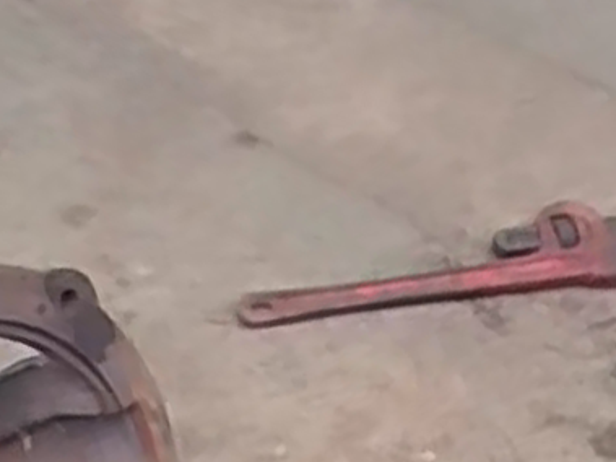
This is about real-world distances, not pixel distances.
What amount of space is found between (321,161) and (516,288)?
219mm

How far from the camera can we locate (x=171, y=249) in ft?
3.489

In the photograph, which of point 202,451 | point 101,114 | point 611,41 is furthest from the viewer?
point 611,41

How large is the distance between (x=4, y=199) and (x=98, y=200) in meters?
0.088

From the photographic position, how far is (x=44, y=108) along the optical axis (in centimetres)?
115.3

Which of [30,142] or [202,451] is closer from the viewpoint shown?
[202,451]

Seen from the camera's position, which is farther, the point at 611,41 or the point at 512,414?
the point at 611,41

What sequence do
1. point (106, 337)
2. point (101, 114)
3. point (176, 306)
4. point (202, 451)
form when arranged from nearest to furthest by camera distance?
point (106, 337) < point (202, 451) < point (176, 306) < point (101, 114)

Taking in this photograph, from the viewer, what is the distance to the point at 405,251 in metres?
1.080

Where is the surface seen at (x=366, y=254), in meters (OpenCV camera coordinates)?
(0.051, 0.021, 1.071)

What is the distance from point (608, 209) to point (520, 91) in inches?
6.39

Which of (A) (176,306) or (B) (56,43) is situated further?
(B) (56,43)

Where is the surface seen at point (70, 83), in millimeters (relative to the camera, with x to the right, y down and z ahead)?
(-238, -148, 1175)

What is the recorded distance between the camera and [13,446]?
2.747 ft

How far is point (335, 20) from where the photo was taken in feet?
4.255

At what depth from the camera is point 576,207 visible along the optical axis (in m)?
1.114

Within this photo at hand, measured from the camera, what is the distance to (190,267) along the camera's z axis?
1.053 metres

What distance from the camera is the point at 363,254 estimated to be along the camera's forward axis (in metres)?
1.071

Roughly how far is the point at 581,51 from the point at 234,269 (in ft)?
1.642

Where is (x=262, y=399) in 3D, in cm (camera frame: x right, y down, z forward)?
(-3.7, 13.6, 97.6)

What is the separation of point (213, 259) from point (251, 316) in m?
0.069

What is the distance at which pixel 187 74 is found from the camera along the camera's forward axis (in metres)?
1.216

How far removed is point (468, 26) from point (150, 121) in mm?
373
